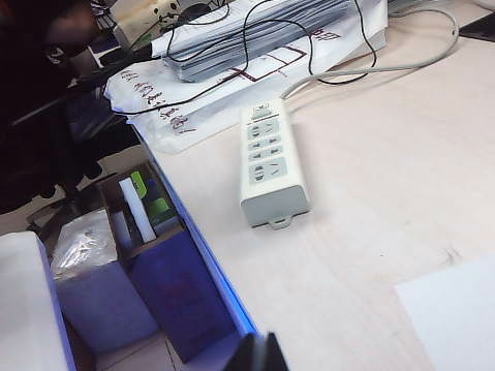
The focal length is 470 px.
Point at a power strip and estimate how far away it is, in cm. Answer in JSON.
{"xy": [269, 162], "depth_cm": 43.1}
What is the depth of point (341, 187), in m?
0.43
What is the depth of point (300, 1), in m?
0.74
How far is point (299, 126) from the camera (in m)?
0.56
